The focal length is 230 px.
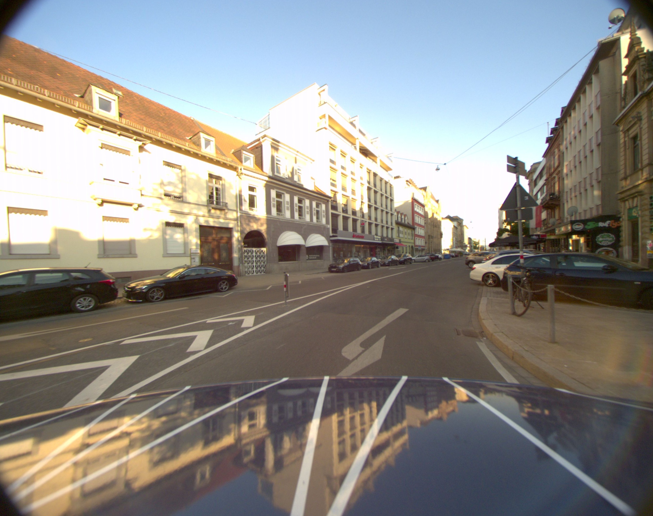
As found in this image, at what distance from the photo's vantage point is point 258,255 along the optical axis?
19264mm

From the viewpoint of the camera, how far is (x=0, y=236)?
897 centimetres

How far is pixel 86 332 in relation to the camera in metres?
5.72

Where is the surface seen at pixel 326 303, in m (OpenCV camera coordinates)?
(0.01, 1.61, 8.10)

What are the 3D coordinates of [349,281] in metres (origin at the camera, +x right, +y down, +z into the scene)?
(1.53, 1.52, 14.88)

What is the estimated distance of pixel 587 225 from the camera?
56.2 ft

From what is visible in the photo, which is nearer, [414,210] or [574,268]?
[574,268]

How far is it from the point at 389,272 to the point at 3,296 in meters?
20.2

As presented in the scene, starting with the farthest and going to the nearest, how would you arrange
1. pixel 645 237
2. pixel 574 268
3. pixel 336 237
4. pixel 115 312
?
pixel 336 237
pixel 645 237
pixel 115 312
pixel 574 268

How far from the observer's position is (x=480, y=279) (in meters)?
10.8

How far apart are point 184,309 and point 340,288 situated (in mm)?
6766

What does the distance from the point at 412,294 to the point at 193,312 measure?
8.14 m

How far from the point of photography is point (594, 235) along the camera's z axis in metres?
16.9

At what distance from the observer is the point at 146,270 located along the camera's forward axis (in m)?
12.8

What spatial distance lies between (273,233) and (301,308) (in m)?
13.8

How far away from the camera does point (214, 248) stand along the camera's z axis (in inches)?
638

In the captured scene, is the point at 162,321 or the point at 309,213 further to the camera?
the point at 309,213

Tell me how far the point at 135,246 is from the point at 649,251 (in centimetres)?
2810

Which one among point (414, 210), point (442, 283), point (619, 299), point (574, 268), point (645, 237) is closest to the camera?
point (619, 299)

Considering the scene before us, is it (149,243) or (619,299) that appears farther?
(149,243)

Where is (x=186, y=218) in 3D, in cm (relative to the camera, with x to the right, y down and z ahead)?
(-874, -244, 1450)

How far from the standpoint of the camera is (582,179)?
20.5 m

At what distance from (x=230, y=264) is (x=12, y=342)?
12025mm
